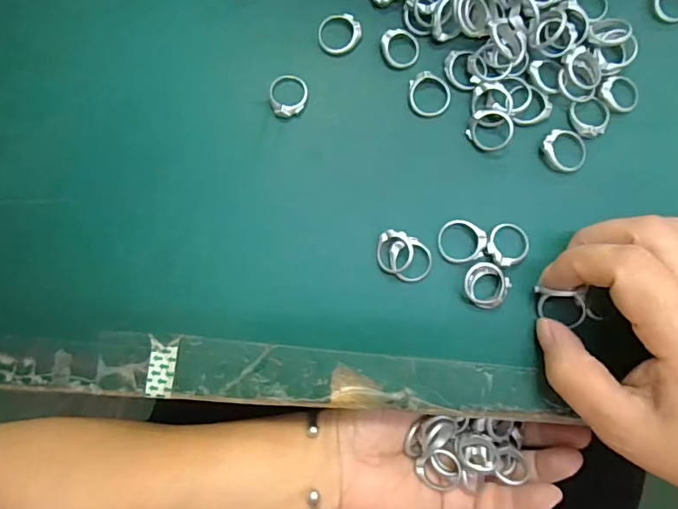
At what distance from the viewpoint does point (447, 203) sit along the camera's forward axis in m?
0.257

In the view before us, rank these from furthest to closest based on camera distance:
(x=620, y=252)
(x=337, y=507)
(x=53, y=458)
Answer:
(x=337, y=507), (x=53, y=458), (x=620, y=252)

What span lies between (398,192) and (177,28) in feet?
0.465

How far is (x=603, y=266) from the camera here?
208mm

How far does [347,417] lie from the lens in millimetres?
271

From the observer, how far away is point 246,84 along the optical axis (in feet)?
0.851

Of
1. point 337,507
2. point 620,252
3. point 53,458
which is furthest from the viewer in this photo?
point 337,507

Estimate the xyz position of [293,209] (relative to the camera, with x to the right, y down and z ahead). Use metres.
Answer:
(-0.023, -0.023, 0.257)

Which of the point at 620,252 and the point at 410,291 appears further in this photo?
the point at 410,291

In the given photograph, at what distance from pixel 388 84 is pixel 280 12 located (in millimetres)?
69

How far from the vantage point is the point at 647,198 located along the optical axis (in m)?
0.260

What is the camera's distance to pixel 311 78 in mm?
261

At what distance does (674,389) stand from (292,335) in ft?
0.521

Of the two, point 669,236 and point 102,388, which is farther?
point 102,388

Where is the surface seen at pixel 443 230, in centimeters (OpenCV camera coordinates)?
(5.2, -1.2, 25.5)

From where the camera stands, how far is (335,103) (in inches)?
10.23

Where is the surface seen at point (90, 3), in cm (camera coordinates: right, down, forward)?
(-12.9, -13.0, 26.0)

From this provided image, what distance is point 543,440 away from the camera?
11.12 inches

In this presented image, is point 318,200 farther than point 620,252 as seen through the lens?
Yes

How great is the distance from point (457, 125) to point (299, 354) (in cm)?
13.9

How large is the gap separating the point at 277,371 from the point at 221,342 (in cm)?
3.0

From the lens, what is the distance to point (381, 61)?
0.863ft

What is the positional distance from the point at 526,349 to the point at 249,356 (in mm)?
133
